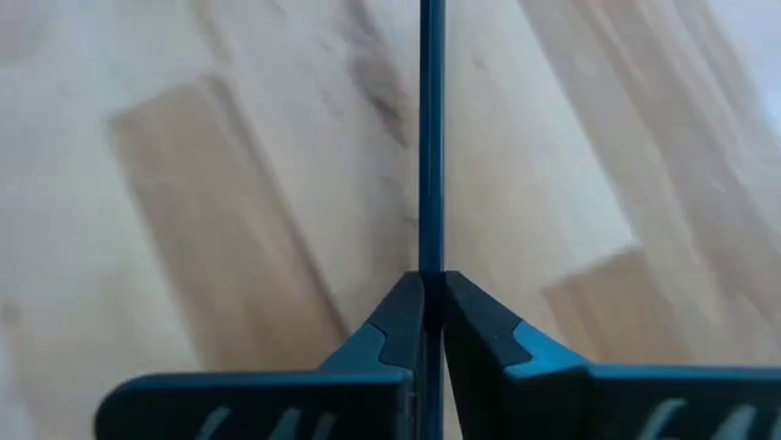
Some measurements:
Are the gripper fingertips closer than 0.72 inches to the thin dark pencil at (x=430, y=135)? No
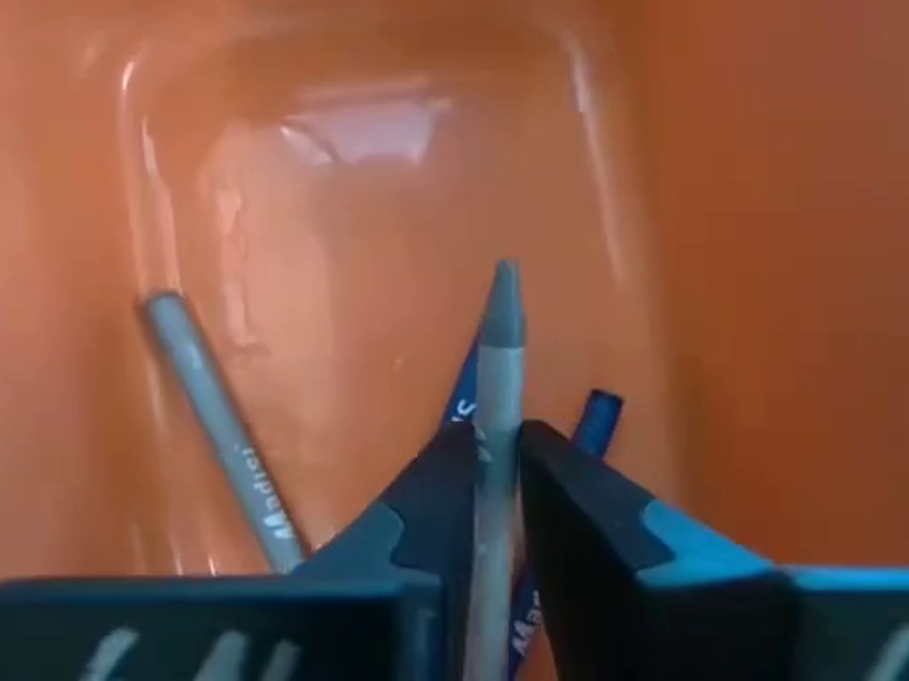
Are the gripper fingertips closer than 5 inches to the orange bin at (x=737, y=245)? Yes
